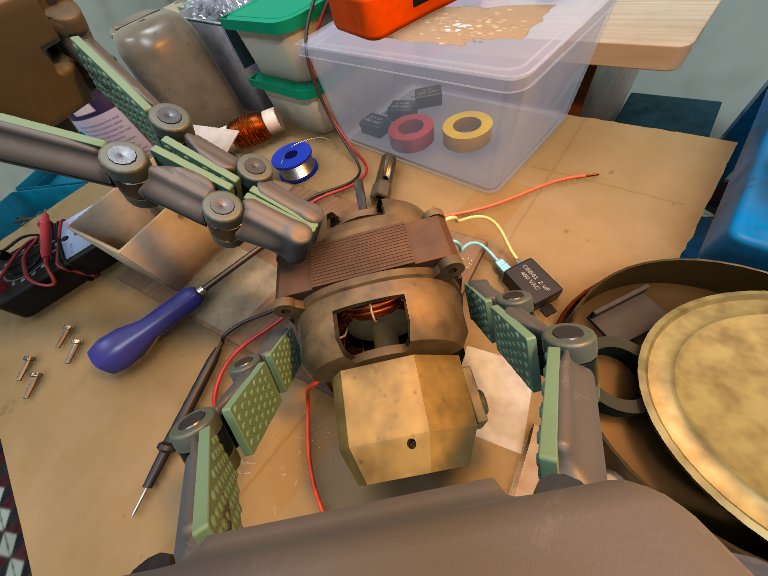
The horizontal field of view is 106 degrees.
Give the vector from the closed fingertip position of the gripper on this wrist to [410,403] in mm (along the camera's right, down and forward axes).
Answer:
(13, 25, -44)

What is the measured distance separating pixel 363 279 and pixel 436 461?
8.4 cm

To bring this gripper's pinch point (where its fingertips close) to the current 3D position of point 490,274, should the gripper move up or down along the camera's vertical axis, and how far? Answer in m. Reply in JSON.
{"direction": "up", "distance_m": 0.037}

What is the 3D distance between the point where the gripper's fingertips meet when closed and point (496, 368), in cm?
9.6

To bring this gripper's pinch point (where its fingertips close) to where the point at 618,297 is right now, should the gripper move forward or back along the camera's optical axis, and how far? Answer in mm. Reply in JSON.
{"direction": "forward", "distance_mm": 46}

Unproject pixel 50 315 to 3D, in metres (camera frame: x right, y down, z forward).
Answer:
(-0.382, 0.032, 0.328)

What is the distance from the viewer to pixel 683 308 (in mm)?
177

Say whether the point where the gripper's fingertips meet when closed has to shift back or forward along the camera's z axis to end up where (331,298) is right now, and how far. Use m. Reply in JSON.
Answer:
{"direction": "back", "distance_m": 0.030}

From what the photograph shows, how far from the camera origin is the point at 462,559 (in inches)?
1.31

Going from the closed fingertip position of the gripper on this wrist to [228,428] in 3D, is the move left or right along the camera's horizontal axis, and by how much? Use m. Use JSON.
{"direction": "left", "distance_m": 0.063}

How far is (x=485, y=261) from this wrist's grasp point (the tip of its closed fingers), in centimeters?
13.5

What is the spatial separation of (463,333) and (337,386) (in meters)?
0.07

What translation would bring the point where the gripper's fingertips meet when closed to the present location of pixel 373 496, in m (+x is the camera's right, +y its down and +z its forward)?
(-0.005, 0.106, 0.012)

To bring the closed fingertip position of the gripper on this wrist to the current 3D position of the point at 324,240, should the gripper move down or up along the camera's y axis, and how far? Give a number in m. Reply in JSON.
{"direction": "up", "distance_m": 0.051}

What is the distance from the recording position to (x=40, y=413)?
261 mm

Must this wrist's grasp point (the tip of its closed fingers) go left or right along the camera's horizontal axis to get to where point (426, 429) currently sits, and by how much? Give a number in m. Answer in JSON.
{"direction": "right", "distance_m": 0.019}

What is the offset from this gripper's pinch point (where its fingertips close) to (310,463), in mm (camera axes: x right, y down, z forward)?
(-48, 94, 26)

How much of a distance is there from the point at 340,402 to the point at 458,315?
2.74 inches

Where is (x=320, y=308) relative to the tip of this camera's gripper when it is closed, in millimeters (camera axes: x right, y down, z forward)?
(-29, -15, -29)

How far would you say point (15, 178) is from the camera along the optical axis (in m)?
1.82
